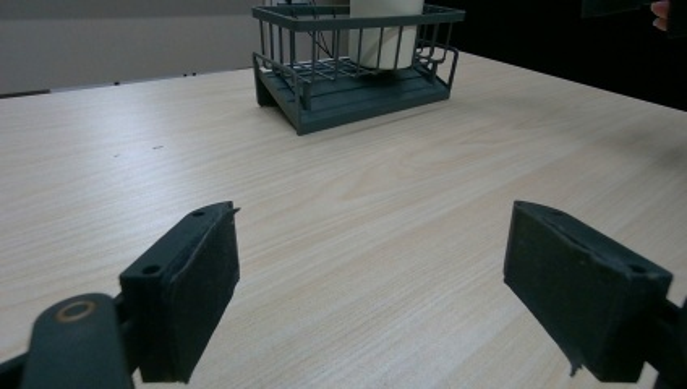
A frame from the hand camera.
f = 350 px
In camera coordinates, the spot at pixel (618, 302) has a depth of 6.3 centimeters.
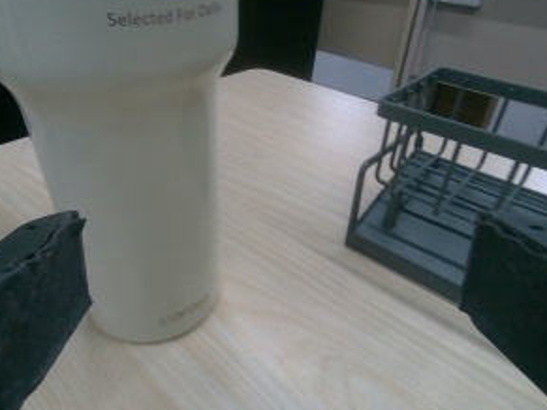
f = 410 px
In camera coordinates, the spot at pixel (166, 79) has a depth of 13.0 centimeters.
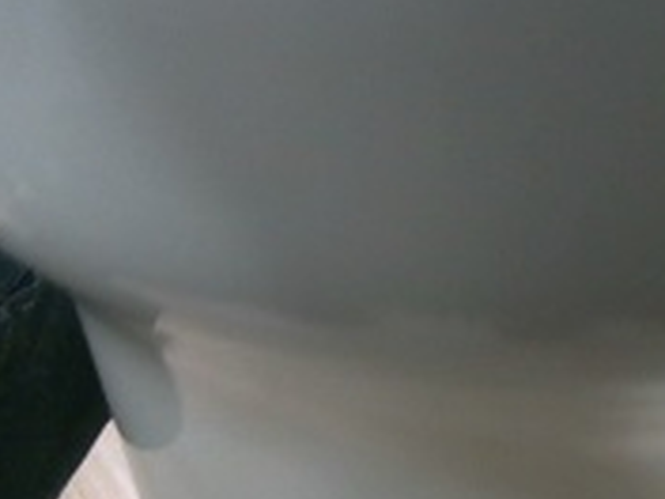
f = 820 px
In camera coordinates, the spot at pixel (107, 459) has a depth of 21.2 centimeters.
